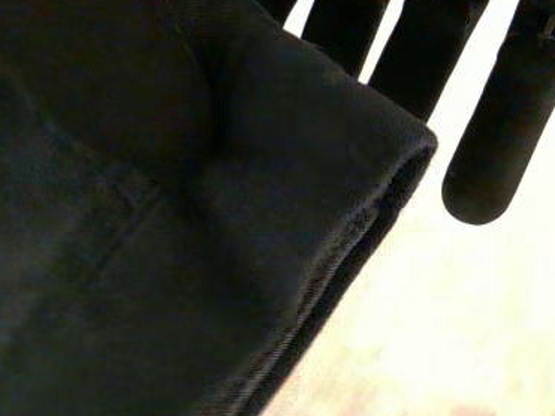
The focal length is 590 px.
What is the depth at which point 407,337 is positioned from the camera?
2.085 feet

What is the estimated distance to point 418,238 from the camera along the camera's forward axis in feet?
2.23

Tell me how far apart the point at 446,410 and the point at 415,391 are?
0.04 m

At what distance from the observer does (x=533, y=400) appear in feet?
1.96

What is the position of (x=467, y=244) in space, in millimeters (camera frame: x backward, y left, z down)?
(-671, -218, 42)

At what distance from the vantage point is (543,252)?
657mm

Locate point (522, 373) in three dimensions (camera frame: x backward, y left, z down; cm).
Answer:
(-60.8, -25.7, 17.3)

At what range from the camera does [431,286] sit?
65.6cm

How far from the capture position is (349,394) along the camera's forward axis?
0.62 metres

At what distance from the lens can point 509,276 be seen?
0.65 meters

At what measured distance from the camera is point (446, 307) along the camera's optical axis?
25.39 inches

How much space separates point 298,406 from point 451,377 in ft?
0.53

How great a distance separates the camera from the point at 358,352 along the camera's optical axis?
635 mm

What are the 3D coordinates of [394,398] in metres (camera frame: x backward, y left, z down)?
(-0.612, -0.122, 0.199)
